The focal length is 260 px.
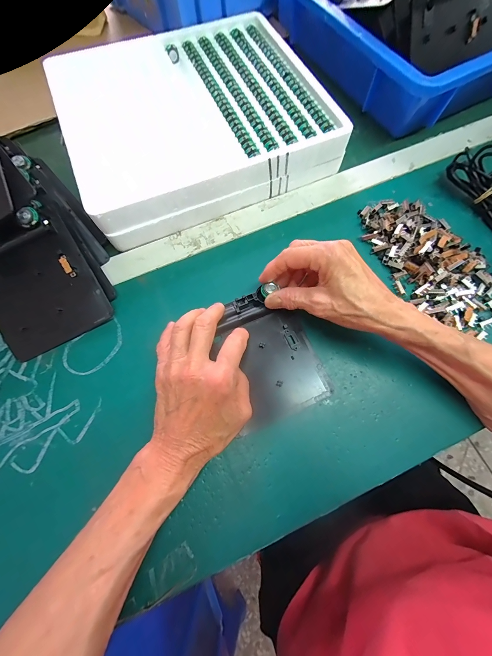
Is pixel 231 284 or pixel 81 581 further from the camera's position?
pixel 231 284

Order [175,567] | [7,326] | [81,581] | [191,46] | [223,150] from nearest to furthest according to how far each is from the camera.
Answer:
1. [81,581]
2. [175,567]
3. [7,326]
4. [223,150]
5. [191,46]

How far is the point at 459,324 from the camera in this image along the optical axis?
10.76 inches

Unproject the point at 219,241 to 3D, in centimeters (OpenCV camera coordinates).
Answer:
(-3.3, -10.8, 32.2)

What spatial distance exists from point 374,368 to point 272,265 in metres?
0.148

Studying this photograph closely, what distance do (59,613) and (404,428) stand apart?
0.286 metres

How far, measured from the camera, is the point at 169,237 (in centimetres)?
32.5

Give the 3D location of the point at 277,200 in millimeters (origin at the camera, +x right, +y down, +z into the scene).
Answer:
(41, -167, 341)

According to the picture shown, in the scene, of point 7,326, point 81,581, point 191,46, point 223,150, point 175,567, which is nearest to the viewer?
point 81,581

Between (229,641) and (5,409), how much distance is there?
0.820 meters

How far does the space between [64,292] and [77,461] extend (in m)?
0.169

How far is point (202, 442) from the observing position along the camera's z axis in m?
0.212

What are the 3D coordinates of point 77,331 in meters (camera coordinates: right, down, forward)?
(-0.182, 0.004, 0.281)

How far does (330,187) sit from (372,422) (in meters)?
0.294

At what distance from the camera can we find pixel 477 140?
0.377 meters

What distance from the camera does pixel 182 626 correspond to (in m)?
0.317

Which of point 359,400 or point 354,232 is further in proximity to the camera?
point 354,232

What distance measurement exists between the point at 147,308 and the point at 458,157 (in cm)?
42.2

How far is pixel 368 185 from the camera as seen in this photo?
1.135 feet

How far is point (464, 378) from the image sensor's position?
227 mm

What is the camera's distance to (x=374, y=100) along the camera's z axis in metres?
0.374

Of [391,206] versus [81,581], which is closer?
[81,581]

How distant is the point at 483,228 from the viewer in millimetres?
321
